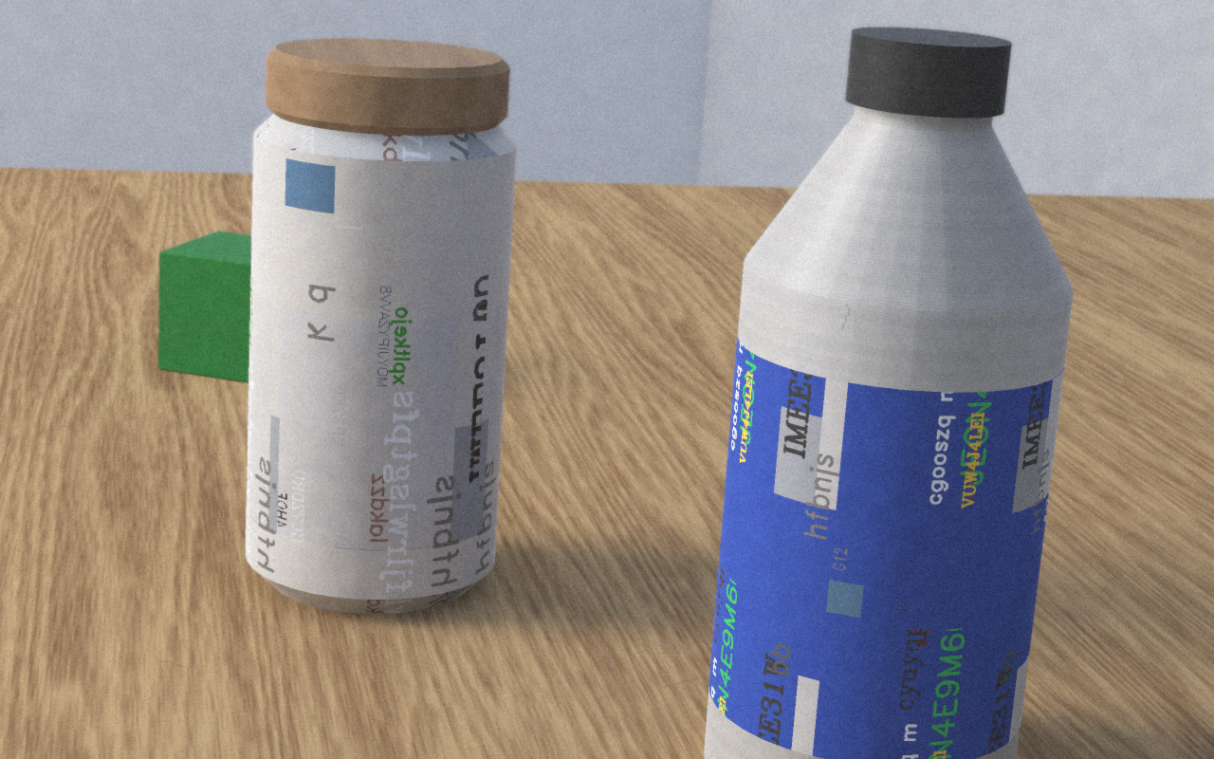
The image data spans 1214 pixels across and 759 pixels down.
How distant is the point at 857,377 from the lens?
0.39m

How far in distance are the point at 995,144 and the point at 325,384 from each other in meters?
0.17

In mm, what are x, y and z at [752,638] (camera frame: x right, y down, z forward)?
(28, 50, 417)

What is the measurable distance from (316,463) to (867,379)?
154 mm

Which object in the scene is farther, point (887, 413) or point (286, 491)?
point (286, 491)

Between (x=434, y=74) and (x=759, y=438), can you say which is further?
(x=434, y=74)

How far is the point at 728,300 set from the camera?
2.795 feet

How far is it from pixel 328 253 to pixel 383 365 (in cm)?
2.8

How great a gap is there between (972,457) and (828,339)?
1.36 inches

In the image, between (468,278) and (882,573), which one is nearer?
(882,573)

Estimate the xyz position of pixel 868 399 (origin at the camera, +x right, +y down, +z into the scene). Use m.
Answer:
(0.047, 0.004, 0.392)

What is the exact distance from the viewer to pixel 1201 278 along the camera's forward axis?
95.3cm

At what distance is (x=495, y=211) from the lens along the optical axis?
1.617 feet

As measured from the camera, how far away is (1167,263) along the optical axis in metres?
0.98

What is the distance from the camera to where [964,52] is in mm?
391

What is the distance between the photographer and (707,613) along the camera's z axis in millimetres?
522

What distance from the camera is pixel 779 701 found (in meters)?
0.41
